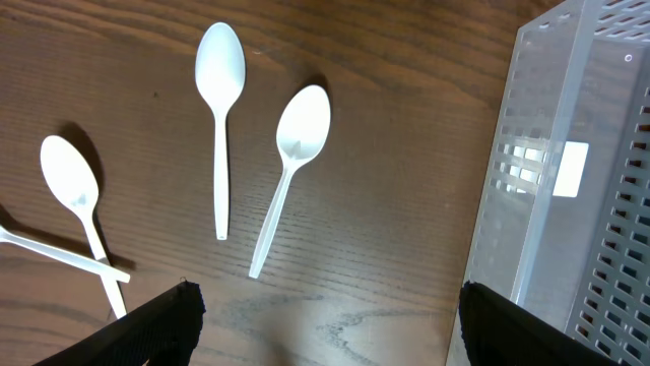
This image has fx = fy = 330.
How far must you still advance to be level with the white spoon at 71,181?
Approximately 6.3 inches

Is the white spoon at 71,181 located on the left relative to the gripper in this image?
Yes

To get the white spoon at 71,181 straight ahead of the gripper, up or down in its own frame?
Down

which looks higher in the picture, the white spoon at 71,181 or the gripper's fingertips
The white spoon at 71,181

